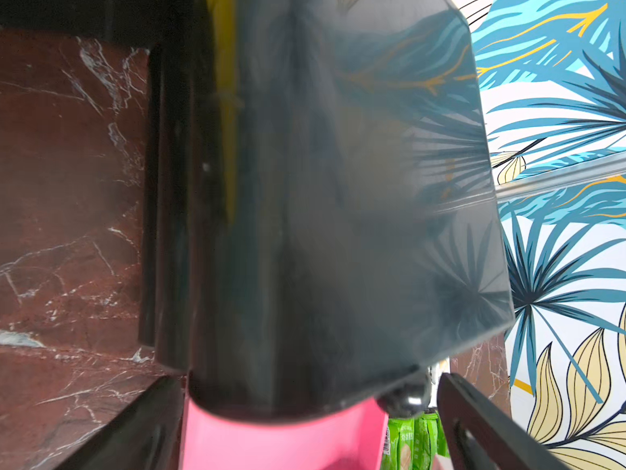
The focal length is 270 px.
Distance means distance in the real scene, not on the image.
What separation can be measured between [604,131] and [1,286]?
0.857 metres

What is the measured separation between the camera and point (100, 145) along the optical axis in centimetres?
19.8

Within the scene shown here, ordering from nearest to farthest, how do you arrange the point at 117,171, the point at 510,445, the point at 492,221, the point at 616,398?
the point at 510,445 → the point at 492,221 → the point at 117,171 → the point at 616,398

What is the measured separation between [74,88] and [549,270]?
0.880 metres

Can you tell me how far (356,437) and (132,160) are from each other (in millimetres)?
288

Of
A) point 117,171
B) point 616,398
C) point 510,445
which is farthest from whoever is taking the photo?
point 616,398

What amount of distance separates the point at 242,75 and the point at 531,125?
63.4cm

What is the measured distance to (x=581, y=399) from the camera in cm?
56.8

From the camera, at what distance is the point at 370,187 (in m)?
0.104

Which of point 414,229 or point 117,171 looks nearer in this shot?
point 414,229

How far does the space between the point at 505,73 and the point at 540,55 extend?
4.2 cm

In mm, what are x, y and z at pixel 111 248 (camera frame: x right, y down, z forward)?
(-146, 9, 194)

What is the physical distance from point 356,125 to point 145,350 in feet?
0.680

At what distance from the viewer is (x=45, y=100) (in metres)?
0.182

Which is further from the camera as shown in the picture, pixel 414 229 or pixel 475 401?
pixel 414 229

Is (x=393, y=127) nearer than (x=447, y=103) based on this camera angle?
Yes

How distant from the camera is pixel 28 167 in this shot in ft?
0.564

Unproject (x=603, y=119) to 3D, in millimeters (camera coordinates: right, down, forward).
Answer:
(526, -196, 496)

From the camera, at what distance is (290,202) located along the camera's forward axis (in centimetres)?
8.2

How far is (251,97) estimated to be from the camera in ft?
0.282

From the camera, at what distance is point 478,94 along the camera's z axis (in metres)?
0.184

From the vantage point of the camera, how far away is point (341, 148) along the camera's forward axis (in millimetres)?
97

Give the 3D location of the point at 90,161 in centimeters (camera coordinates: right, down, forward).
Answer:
(-16.2, -5.0, 19.3)
